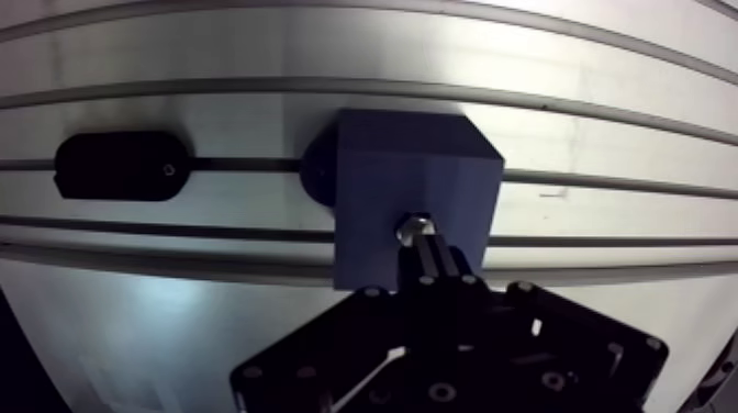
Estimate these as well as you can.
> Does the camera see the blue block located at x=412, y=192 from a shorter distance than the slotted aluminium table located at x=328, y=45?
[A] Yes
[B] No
A
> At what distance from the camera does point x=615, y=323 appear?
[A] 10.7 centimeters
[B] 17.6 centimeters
A
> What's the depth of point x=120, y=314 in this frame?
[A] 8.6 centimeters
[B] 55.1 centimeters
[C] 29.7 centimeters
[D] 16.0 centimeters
C
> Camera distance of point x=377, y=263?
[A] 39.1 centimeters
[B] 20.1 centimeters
B
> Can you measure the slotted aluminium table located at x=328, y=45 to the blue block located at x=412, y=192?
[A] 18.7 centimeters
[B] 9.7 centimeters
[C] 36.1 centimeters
B
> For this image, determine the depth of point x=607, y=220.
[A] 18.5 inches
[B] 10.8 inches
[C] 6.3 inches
B
